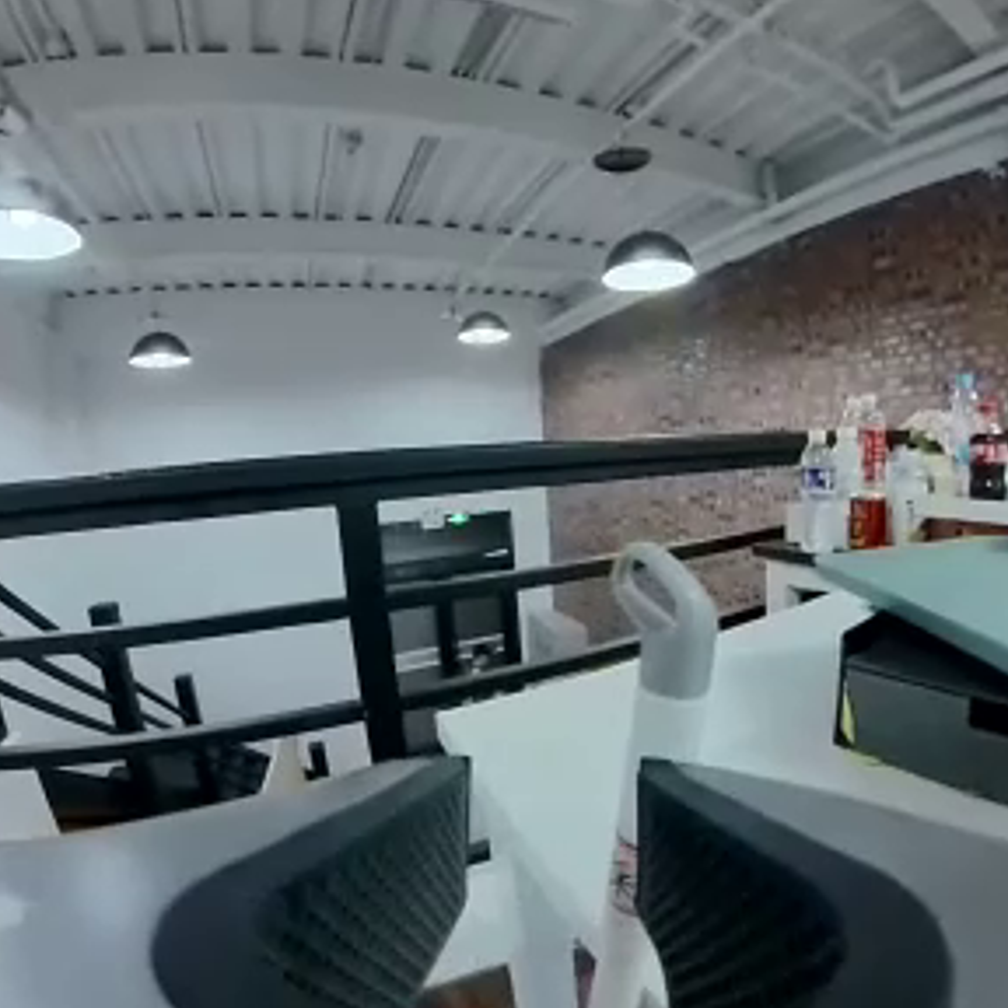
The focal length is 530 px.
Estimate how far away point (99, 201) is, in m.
2.707
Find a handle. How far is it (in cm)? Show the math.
Location: (677, 617)
Edges: (647, 543), (693, 697)
Size in the image = sqrt((693 - 647)**2 + (697 - 543)**2) = 161 px
Real size ~ 4.5 cm
Distance = focal length * real size / size in the image = 530 * 4.5 / 161 = 14.8 cm
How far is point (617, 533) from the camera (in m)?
5.219
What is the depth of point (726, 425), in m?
4.000
